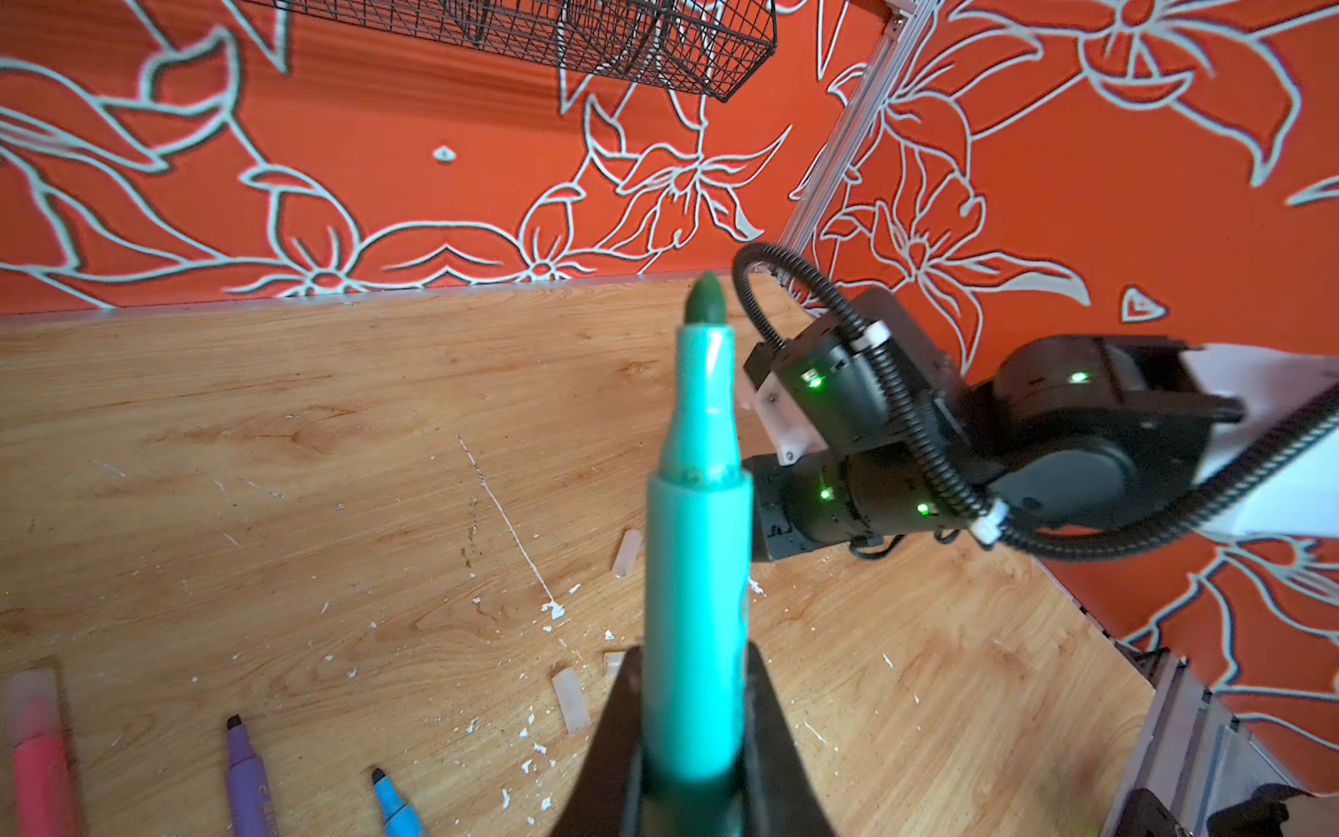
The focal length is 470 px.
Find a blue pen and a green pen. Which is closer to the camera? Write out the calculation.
Blue pen: pixel (392, 809), depth: about 25.9 cm
Green pen: pixel (699, 489), depth: about 6.4 cm
Comparison: 6.4 < 25.9
Answer: green pen
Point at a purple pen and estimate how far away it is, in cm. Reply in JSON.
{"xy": [248, 786], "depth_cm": 24.5}
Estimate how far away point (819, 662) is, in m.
0.403
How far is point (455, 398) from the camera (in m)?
0.453
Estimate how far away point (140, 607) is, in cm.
28.4
